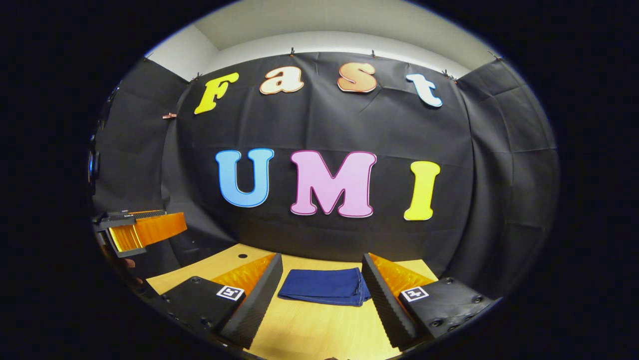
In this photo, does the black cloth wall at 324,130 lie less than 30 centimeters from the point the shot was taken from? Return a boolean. false
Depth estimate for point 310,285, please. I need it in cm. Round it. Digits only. 51
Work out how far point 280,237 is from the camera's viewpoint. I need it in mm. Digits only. 768
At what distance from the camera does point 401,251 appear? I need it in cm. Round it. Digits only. 65
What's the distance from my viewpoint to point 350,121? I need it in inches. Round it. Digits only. 26
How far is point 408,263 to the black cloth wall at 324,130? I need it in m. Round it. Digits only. 0.85
